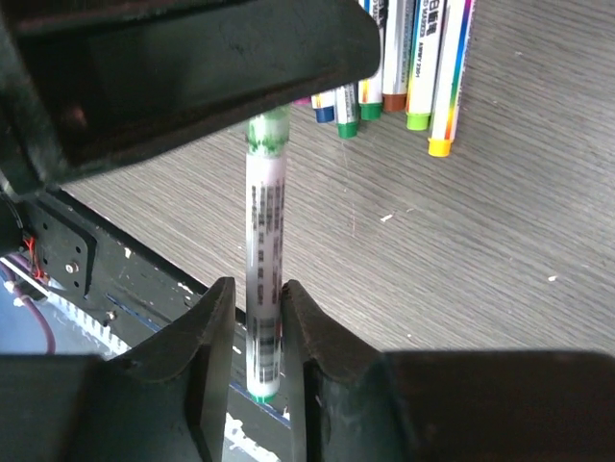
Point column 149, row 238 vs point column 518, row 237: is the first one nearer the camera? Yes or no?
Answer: No.
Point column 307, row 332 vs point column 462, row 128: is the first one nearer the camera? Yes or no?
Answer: Yes.
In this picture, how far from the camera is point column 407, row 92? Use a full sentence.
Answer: From where the picture was taken, point column 407, row 92 is about 0.186 meters away.
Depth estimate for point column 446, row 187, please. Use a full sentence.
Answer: The depth of point column 446, row 187 is 0.203 meters.
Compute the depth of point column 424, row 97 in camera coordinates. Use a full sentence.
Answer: Point column 424, row 97 has a depth from the camera of 0.182 meters.
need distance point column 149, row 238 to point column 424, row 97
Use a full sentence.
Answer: In the real scene, point column 149, row 238 and point column 424, row 97 are separated by 0.215 meters, point to point.
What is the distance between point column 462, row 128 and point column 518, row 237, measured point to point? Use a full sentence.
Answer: The real-world distance between point column 462, row 128 and point column 518, row 237 is approximately 0.056 meters.
